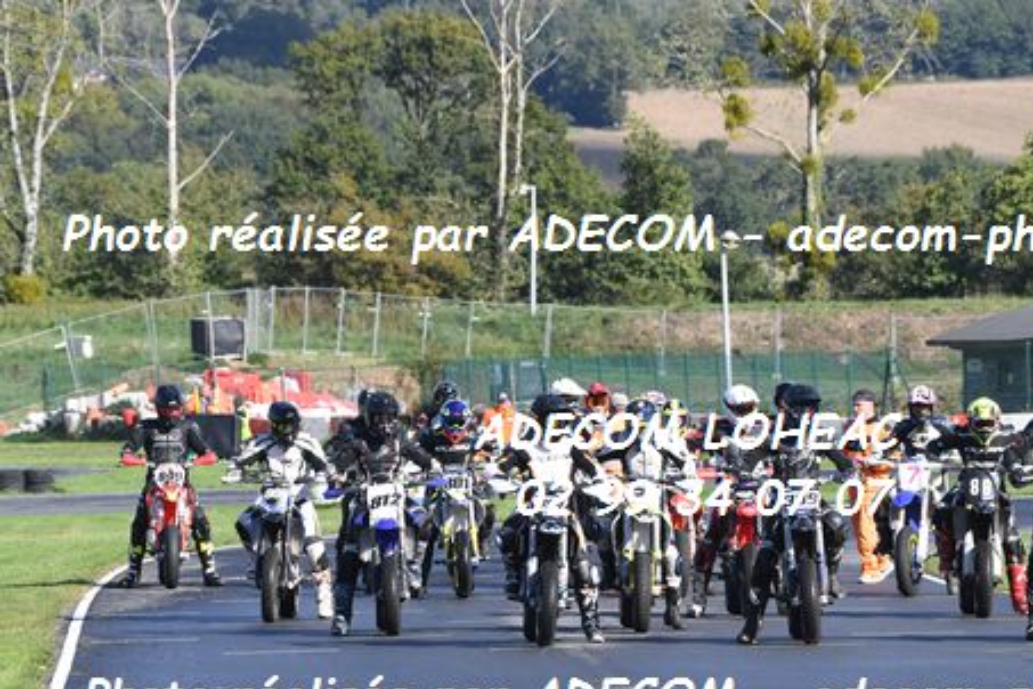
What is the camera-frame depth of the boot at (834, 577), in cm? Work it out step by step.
Edge pixels: (834, 558), (834, 602)
Physical span parallel to the image plane ~ 29.7 cm
Span in pixels = 602 - 558 = 44 px
Focal length ~ 9910 px
Distance from the camera = focal length * physical span / span in pixels = 9910 * 29.7 / 44 = 6689.2 cm
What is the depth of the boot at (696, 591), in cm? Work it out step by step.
Edge pixels: (701, 570), (695, 618)
Physical span parallel to the image plane ~ 36.3 cm
Span in pixels = sqrt((701 - 695)**2 + (618 - 570)**2) = 48 px
Distance from the camera = focal length * physical span / span in pixels = 9910 * 36.3 / 48 = 7494.4 cm
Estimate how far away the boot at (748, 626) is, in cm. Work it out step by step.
Edge pixels: (754, 602), (745, 645)
Physical span parallel to the image plane ~ 29.0 cm
Span in pixels = sqrt((754 - 745)**2 + (645 - 602)**2) = 44 px
Distance from the camera = focal length * physical span / span in pixels = 9910 * 29.0 / 44 = 6531.6 cm
